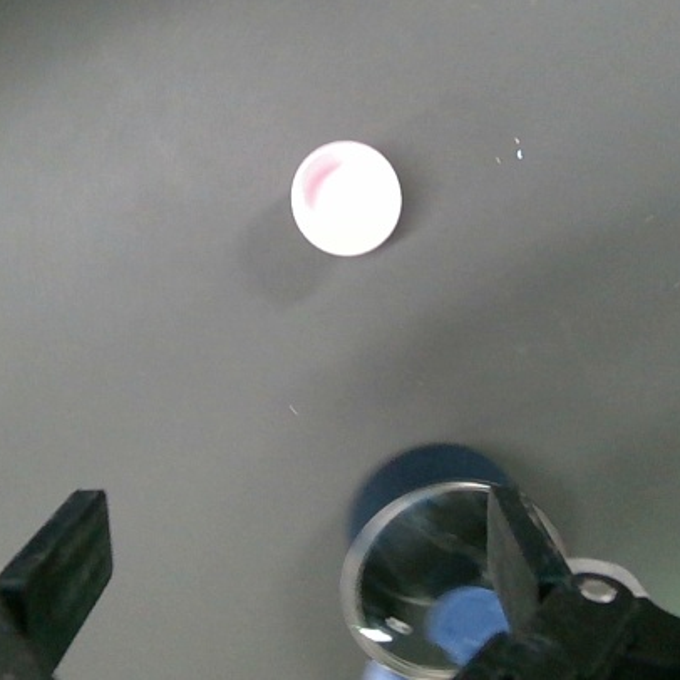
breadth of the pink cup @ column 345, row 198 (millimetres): 77
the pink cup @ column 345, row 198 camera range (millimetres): 494
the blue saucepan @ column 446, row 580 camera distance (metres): 0.49
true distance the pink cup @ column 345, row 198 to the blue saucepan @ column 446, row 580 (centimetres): 30
